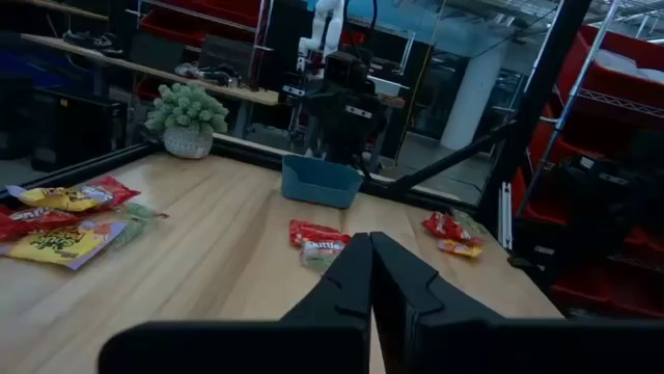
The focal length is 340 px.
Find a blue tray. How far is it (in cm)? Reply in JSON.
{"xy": [328, 178], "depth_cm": 68.1}
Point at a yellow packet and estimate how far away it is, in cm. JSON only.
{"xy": [65, 245], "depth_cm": 33.4}
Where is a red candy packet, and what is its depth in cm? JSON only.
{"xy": [441, 224], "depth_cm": 64.0}
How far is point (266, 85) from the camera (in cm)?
350.0
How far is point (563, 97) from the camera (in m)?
1.454
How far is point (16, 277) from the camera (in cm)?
29.5
